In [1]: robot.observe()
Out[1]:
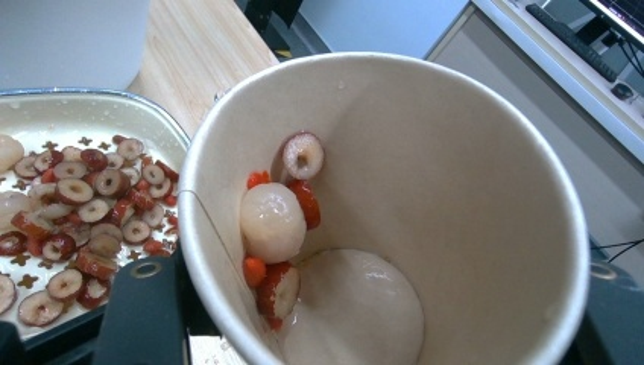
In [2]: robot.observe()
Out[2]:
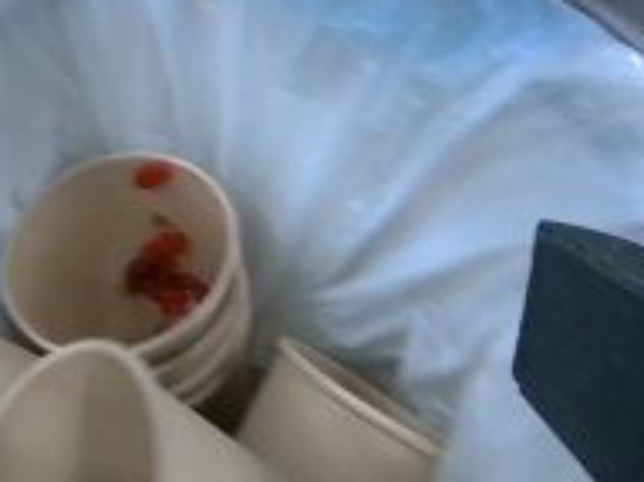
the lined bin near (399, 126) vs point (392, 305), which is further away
point (392, 305)

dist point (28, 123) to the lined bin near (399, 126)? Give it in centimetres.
10.9 centimetres

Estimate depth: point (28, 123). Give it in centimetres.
20.9 centimetres

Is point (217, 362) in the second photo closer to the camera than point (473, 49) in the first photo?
yes

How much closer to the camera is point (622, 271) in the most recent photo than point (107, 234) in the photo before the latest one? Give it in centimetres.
9.0 centimetres

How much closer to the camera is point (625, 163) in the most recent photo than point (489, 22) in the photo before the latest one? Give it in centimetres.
105.2 centimetres

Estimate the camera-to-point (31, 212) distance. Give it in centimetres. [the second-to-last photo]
16.8 centimetres

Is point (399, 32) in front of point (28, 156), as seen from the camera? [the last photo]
yes

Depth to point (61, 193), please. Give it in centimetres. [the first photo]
17.1 centimetres

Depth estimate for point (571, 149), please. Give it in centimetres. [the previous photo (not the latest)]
115.8 centimetres

